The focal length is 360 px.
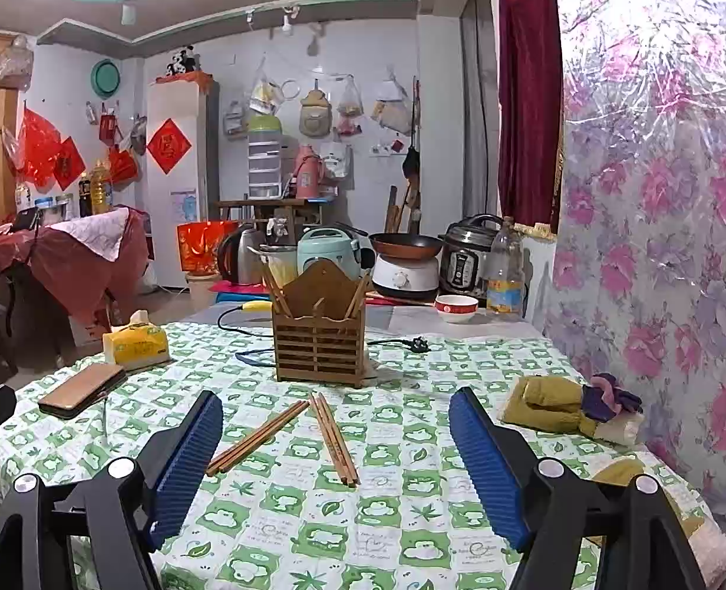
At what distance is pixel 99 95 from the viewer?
2.149 meters

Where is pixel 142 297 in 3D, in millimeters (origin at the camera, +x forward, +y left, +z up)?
(2575, 1790, -15)

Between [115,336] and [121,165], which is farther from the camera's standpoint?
[121,165]

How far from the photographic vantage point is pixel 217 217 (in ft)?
8.748

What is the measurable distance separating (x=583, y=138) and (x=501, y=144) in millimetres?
590

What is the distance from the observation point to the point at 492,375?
0.614 m

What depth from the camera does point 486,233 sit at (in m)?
1.137

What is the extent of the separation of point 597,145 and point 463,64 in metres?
2.038

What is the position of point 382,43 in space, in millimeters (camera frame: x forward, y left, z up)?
(2273, -185, 1905)

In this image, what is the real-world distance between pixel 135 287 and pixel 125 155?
1.368 m

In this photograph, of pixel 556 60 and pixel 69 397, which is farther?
pixel 556 60

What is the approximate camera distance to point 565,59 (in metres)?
0.650

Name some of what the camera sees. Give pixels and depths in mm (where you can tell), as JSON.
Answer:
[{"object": "slatted wooden utensil holder", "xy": [319, 329], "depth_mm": 567}, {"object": "green-and-white tablecloth", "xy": [372, 559], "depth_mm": 243}, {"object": "cable", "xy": [395, 342]}]

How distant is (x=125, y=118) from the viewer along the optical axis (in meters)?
2.467

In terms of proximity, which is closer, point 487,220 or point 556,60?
point 556,60

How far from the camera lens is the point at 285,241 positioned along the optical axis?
7.646 feet

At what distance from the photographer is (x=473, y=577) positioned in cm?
21.9

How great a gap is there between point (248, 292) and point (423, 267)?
624 millimetres
